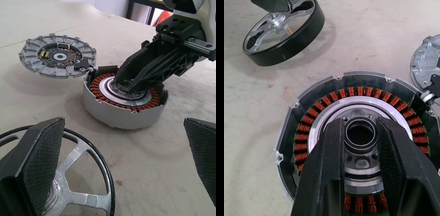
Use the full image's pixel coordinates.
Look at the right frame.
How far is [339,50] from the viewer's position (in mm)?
169

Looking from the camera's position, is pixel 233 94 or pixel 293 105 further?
pixel 233 94

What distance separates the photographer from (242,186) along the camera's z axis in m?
0.112

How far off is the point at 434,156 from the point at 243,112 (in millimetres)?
137

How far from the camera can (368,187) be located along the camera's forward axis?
0.083m

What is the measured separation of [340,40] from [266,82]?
0.267 feet

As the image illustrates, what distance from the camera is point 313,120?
11.0 centimetres

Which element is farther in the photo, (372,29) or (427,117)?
(372,29)

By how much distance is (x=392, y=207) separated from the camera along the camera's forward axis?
0.210 feet

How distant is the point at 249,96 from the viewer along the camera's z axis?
0.505 feet

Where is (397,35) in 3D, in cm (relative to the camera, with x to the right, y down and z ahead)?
(6.4, -7.0, 16.8)

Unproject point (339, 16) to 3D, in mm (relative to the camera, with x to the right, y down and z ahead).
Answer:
(9, -103, 197)

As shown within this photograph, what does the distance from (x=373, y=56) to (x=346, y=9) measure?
3.29 inches

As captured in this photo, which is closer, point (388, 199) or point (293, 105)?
point (388, 199)

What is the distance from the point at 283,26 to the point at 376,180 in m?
0.154

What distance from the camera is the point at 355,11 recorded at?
0.199m

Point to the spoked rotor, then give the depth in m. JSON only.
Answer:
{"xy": [299, 34], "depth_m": 0.136}

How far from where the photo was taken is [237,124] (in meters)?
0.139
